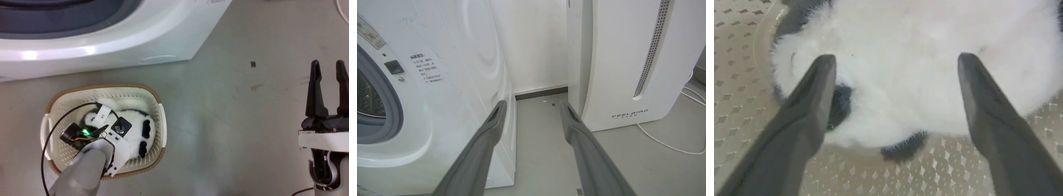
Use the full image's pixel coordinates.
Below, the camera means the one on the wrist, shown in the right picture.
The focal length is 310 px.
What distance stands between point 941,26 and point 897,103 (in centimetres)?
5.0

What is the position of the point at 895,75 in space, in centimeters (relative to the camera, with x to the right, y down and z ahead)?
(0.3, -1.1, 15.9)

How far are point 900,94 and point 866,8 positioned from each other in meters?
0.049

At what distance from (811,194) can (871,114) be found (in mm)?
114

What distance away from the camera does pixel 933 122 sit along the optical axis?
167 millimetres

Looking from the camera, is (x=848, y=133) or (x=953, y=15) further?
(x=848, y=133)

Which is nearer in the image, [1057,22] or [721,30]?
[1057,22]

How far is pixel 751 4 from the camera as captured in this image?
0.816 ft

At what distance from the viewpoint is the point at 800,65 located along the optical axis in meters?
0.179

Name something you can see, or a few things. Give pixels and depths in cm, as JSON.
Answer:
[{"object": "plush toy", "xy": [939, 32], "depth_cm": 14.2}]

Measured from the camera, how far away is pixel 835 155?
28.9cm

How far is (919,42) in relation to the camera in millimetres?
146

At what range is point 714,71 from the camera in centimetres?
24.1

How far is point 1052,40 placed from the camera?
142 mm

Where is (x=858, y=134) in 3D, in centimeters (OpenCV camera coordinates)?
(-1.8, 2.1, 18.8)

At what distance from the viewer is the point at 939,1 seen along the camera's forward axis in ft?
0.458

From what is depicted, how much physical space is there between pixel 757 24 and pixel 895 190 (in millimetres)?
185
